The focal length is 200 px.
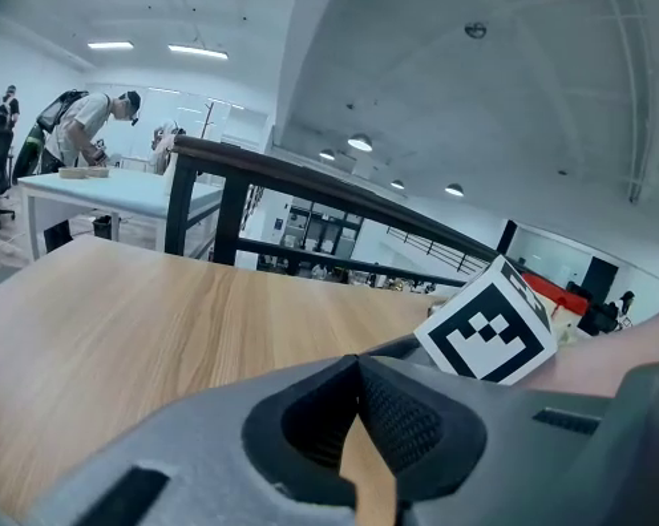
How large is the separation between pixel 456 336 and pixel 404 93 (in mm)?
4507

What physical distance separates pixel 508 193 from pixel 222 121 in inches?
289.02

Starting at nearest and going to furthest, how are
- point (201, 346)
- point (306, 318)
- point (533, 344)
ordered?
point (533, 344), point (201, 346), point (306, 318)

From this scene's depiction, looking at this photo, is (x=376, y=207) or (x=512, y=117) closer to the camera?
(x=376, y=207)

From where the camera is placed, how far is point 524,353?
0.253 feet

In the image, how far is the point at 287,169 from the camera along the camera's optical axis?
1.610 feet

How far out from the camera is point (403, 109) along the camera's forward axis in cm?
342.9

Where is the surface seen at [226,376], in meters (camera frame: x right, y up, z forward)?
(-0.120, -0.129, 0.205)

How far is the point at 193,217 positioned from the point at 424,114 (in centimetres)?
467.4

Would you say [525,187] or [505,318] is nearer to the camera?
[505,318]

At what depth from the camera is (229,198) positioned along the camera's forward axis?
19.41 inches

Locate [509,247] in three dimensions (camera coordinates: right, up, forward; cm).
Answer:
(507.2, 40.9, 437.8)

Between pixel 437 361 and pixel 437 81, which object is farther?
pixel 437 81

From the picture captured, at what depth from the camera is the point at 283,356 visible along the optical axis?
26.3 cm

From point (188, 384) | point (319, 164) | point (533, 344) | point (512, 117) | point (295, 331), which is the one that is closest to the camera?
point (533, 344)

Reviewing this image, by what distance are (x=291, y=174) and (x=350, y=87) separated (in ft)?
14.33

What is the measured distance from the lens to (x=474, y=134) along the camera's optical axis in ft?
10.33

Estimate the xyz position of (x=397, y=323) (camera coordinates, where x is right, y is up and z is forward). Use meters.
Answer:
(0.154, -0.140, 0.431)

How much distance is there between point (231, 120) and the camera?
13.238 feet

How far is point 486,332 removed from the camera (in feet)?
0.30

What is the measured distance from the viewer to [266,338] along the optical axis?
285 millimetres

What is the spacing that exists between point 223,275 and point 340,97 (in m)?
5.03

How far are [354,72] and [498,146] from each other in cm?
341.2
